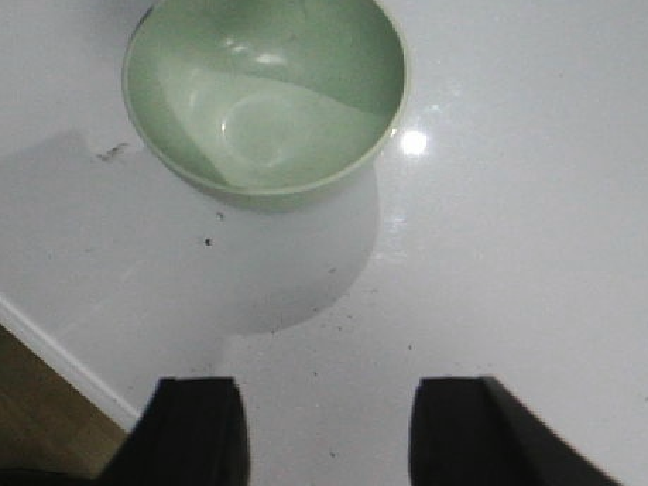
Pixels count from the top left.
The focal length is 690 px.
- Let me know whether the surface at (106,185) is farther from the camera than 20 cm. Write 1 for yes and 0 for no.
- 1
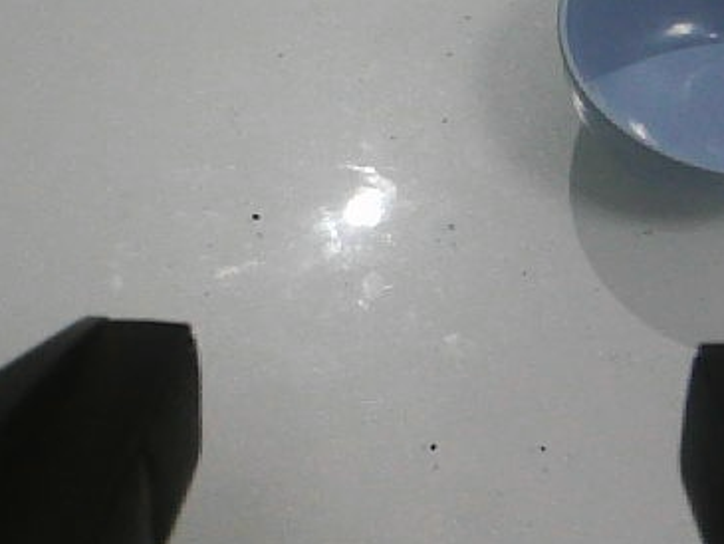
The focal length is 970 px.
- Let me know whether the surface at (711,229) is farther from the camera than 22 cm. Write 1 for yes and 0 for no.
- 1
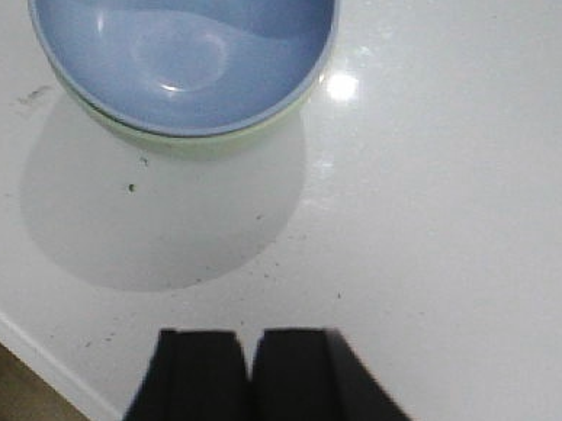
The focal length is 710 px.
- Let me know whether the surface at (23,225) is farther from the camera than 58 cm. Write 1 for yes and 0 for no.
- 0
